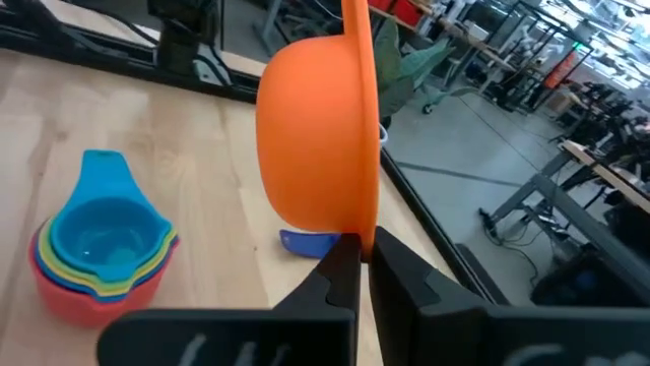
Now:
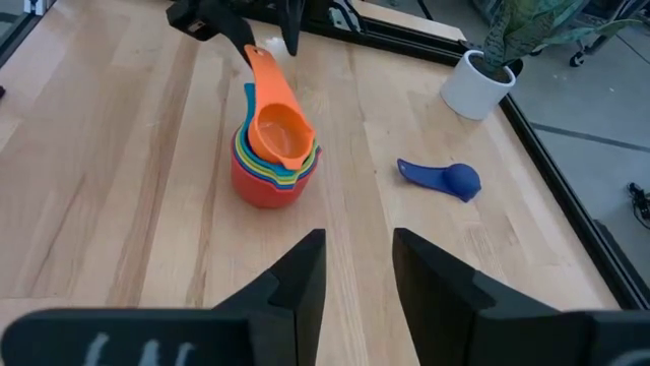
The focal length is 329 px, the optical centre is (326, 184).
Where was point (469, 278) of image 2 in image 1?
on the gripper
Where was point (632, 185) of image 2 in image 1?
[480, 210]
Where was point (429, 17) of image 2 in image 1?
hidden
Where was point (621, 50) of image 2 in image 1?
[456, 102]
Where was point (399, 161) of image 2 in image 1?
[282, 232]
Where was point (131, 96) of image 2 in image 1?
out of view
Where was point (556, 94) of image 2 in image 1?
[416, 136]
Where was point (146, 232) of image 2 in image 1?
out of view
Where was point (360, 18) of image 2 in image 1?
[229, 72]
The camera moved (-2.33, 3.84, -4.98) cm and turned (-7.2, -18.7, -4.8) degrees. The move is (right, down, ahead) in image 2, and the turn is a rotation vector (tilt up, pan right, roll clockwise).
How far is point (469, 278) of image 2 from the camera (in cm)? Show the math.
In image 1: it moves with the camera, so can't triangulate
Depth ≈ 7.0 cm
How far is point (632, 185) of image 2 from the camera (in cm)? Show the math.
In image 1: (480, 210)
Lens distortion: small
Corrected for the turn = (480, 210) rotated by (7.2, 18.7, 4.8) degrees = (638, 191)
Disparity in x = 638 - 632 = 6 px, too small to triangulate
Depth ≈ 212.2 cm
